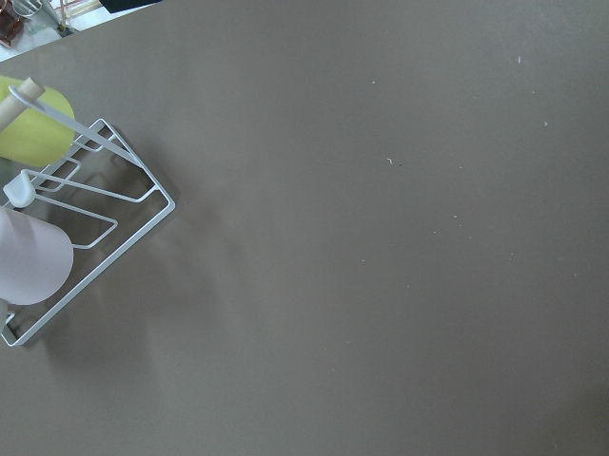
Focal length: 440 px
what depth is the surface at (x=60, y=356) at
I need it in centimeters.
47 centimeters
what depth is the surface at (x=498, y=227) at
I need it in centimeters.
43 centimeters
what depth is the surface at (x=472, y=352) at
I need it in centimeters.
41 centimeters
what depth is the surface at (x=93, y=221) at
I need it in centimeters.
48 centimeters
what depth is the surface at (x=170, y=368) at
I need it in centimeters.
45 centimeters
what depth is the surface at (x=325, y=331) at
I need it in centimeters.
43 centimeters
